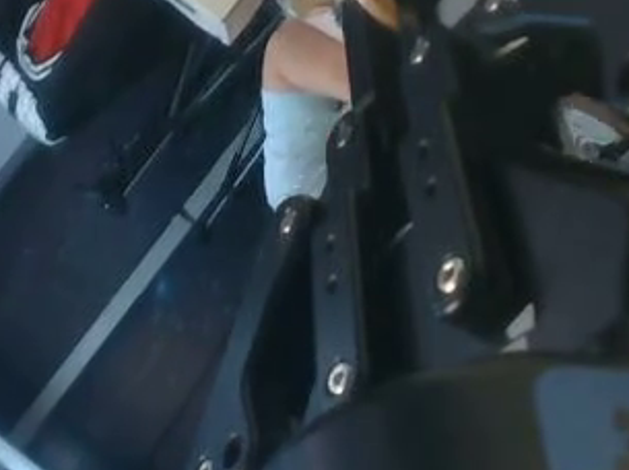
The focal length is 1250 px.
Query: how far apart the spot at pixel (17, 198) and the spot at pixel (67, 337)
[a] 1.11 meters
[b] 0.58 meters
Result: b
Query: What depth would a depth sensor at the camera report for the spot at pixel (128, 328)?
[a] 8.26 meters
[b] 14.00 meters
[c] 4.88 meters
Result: c
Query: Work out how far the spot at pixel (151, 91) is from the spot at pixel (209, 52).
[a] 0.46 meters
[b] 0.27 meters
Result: a
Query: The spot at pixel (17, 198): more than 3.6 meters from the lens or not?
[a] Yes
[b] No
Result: a
